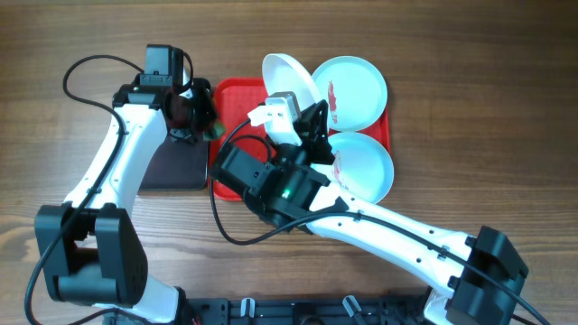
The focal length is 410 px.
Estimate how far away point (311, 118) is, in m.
0.62
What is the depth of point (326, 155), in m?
0.60
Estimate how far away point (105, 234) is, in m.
0.42
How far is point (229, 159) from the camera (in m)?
0.54
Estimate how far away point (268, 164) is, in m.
0.56
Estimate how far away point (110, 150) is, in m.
0.50
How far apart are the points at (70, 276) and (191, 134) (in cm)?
37.5
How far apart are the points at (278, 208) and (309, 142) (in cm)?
13.2
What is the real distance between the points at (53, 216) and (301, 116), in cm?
36.2
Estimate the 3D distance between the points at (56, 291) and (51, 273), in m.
0.02
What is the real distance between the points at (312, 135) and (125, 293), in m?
0.31
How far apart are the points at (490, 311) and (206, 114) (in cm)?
54.3
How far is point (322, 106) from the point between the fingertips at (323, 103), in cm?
1.3
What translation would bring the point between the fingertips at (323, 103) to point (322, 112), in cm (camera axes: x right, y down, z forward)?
-0.2, 1.6, -0.8
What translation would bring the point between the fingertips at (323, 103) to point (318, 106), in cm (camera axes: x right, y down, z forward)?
-1.0, 0.9, -2.2
